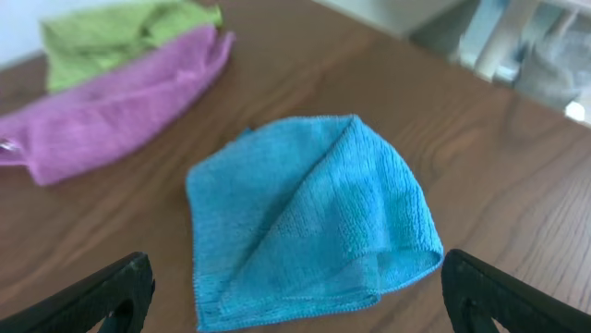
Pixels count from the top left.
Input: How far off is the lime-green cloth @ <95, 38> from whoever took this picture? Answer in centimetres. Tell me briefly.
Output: Roughly 37.3 cm from the viewpoint.
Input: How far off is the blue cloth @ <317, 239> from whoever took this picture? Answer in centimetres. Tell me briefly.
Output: Roughly 25.4 cm from the viewpoint.
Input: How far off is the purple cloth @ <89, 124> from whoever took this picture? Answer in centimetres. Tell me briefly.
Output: Roughly 30.0 cm from the viewpoint.
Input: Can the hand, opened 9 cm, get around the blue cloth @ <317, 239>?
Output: No
